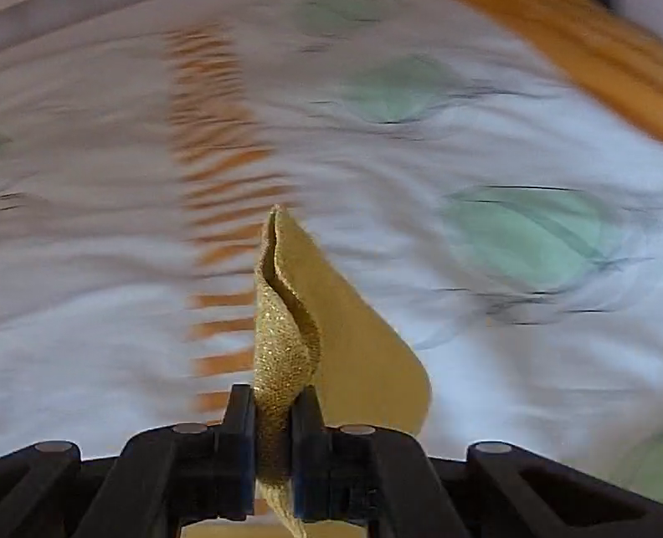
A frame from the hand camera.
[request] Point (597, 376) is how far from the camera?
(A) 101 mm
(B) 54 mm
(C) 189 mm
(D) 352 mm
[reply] (D) 352 mm
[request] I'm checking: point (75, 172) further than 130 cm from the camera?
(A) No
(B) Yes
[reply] (A) No
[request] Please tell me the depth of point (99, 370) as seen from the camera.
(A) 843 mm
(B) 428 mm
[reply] (B) 428 mm
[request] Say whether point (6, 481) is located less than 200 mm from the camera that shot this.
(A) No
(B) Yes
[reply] (B) Yes
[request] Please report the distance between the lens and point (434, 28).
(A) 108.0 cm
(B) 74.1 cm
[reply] (B) 74.1 cm
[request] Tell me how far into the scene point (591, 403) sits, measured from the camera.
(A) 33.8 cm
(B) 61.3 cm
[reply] (A) 33.8 cm
